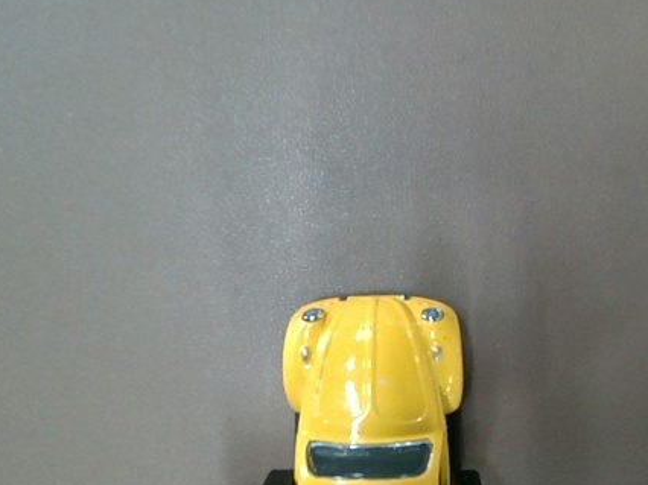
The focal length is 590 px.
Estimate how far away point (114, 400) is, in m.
0.164
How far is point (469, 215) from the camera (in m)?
0.160
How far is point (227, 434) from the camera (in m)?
0.163
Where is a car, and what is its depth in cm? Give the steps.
Position in the image: (371, 362)
Edges: (294, 465), (451, 465)
Size in pixels = 451 - 294 = 157 px
True size ≈ 3.8 cm
Distance from the camera = focal length · true size / size in pixels = 590 · 3.8 / 157 = 14.3 cm
